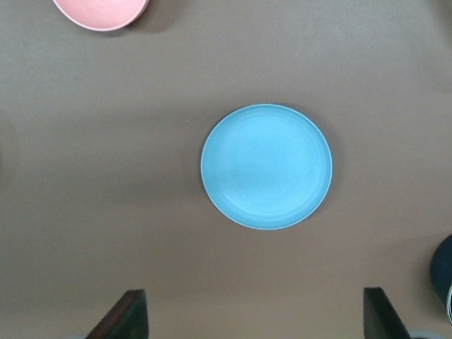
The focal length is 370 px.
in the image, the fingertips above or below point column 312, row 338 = above
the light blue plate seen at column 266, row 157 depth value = 57.9 cm
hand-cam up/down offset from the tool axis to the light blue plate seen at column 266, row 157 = up by 1.4 cm
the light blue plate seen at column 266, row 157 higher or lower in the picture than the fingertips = higher
